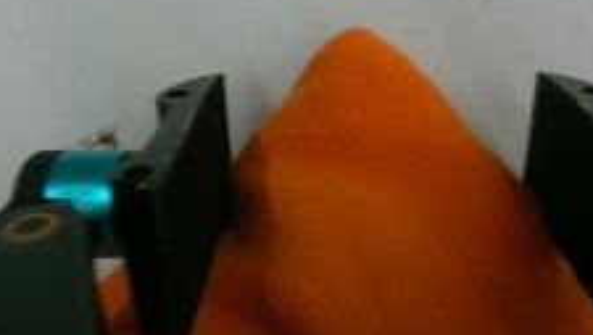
camera to the point at <512, 230> distance pls
Report lengths in cm. Just the number.
8.8
Need to know the nearer one: the point at <85, 3> or the point at <451, 265>.
point at <451, 265>
The point at <330, 196> and the point at <119, 48>: which of them is farther from the lens?
point at <119, 48>
how far is it the point at <119, 48> to the point at <512, 230>
Report lengths in cm. Just the number.
8.3
Can you tell if the point at <143, 93> is more than 20 centimetres away from the camera?
no
Please tell me the depth of the point at <357, 59> as seen from the camera. Report lengths in cm. Just the number.
9.8
Between the point at <85, 3> and the point at <357, 59>, how far is it in cm? Just the number.
6.1
Estimate how far the point at <330, 196> lies from the point at <451, 265> in the physical scene. Report lengths in cm. Just the number.
2.2
